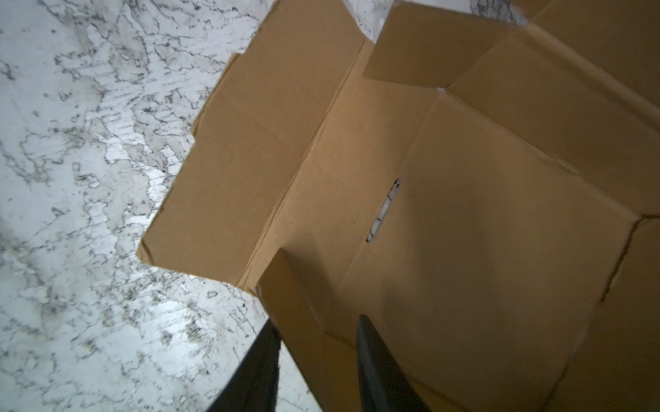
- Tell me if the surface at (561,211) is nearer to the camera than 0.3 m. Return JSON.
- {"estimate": true}
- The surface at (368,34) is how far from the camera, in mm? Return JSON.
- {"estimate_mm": 140}
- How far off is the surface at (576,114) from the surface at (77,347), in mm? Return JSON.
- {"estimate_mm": 262}
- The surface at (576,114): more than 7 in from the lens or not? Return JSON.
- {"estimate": false}
